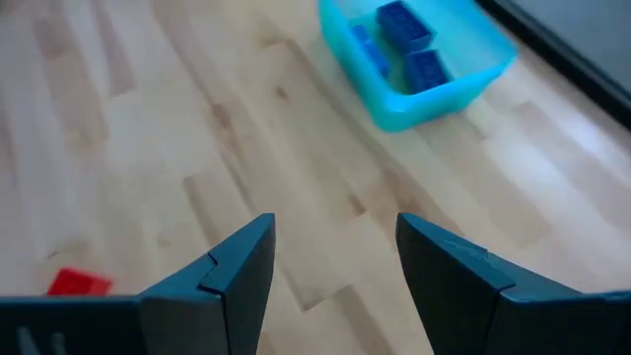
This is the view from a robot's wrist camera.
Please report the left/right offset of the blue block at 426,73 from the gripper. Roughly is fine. 10 centimeters to the right
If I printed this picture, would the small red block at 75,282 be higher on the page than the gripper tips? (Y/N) N
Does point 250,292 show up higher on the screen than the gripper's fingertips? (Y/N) N
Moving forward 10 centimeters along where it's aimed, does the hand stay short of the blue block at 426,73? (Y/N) Y
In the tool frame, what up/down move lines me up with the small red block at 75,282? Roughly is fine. 10 centimeters down
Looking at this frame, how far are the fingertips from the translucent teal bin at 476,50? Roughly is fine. 28 centimeters
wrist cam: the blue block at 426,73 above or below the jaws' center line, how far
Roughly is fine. 4 centimeters up
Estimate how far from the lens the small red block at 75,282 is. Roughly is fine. 24 centimeters
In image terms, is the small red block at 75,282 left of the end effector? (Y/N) Y
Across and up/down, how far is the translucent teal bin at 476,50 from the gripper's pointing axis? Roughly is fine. 15 centimeters to the right, 6 centimeters up
